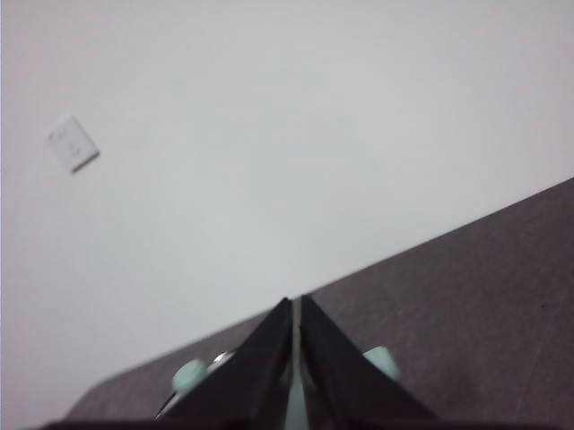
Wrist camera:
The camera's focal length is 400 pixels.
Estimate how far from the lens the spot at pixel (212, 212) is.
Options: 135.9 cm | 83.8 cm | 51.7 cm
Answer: 83.8 cm
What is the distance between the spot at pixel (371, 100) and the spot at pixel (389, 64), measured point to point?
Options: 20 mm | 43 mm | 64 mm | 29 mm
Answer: 64 mm
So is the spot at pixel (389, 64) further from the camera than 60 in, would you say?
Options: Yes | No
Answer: No
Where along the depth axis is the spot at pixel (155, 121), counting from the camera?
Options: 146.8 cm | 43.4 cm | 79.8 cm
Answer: 79.8 cm
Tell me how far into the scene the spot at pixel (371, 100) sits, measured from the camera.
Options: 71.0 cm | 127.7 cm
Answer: 71.0 cm
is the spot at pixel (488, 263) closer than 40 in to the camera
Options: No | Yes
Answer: Yes
